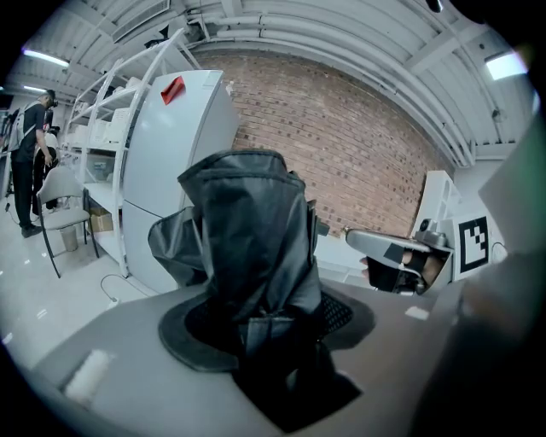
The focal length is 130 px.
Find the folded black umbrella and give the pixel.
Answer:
(252, 248)

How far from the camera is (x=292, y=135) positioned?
3.435 ft

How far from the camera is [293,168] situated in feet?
3.637

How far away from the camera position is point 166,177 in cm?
53.9

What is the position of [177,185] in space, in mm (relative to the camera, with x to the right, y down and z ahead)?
(-466, -157, 551)

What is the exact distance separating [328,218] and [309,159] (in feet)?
1.924

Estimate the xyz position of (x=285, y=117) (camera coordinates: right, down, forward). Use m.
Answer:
(0.128, -0.922, 1.012)

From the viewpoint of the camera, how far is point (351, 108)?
964 mm

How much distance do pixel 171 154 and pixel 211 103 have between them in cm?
33.3

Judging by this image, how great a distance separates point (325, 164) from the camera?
1.093 meters

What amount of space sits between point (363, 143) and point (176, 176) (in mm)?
1585

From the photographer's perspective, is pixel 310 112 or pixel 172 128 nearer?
pixel 172 128

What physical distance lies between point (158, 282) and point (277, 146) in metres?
1.462

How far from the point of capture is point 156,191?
553 mm

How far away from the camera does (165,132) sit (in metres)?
0.486

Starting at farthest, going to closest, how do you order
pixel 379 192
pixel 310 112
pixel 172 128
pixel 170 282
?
pixel 379 192
pixel 310 112
pixel 170 282
pixel 172 128

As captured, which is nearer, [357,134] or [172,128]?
[172,128]

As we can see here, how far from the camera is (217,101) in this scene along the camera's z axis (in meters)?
0.537
